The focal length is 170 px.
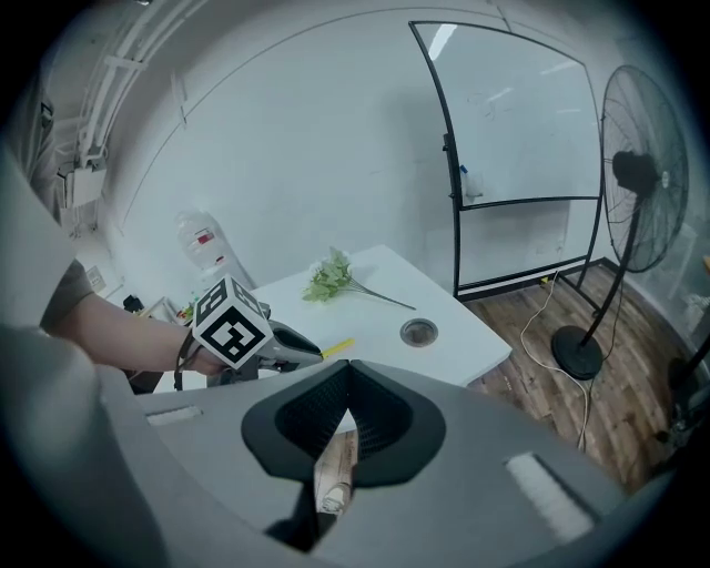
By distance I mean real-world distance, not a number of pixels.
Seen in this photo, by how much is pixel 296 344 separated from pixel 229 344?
135 millimetres

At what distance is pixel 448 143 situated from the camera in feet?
1.594

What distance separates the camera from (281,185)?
917 mm

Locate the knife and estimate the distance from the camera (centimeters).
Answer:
(336,347), 29.5 centimeters

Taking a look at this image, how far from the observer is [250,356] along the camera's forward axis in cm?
16.6

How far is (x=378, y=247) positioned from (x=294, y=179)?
0.702 m

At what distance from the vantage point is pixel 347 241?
107.6 centimetres

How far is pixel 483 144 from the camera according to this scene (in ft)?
1.493

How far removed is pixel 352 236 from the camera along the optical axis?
1055 millimetres

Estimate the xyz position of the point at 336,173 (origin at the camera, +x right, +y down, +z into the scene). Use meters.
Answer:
(-0.105, -0.613, 0.856)

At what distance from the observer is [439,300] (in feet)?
1.076

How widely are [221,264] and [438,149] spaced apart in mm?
1662

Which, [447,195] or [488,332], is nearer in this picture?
[488,332]

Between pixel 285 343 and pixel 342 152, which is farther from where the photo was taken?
pixel 342 152

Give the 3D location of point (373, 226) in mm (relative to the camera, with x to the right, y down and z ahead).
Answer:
(113, -336, 1004)

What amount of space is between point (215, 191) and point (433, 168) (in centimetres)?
148.1

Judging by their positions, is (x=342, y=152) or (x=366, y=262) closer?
(x=366, y=262)

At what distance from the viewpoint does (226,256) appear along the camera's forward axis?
117.8 centimetres
